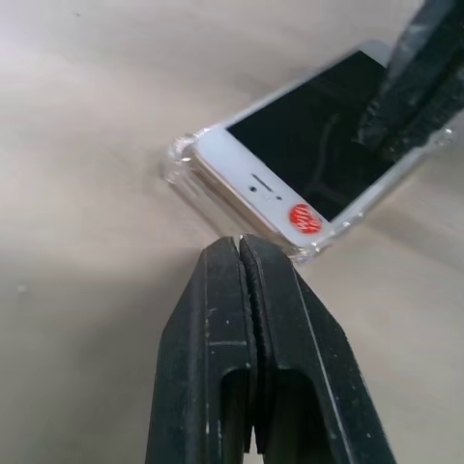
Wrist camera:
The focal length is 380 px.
**What distance separates the round red sticker from the camera (centimetres)? Digits only.**
12

**Can I get the width of the round red sticker (centimetres)? Digits only.**
1

**What distance separates the phone from the camera (centimetres)? Digits only.**
13

**Let me check the distance from the phone at 284,161 to the round red sticker at 304,217. Give it in centimetres. Digits only.**
2

